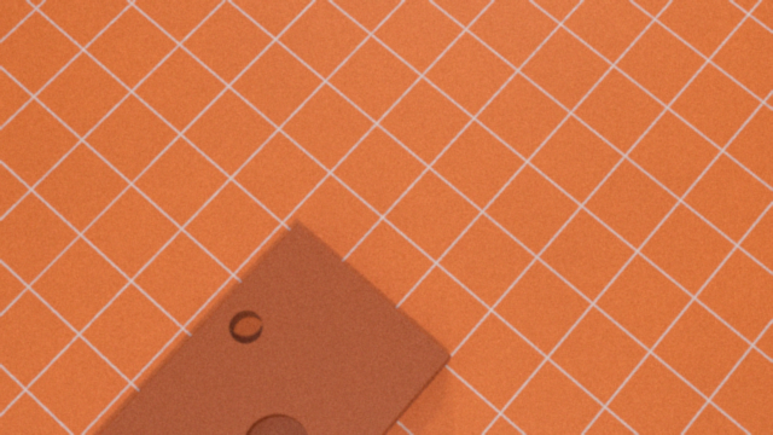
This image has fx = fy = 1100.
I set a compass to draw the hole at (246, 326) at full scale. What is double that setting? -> 1.0 cm
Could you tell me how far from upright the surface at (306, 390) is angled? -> 90 deg
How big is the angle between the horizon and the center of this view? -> 74 deg
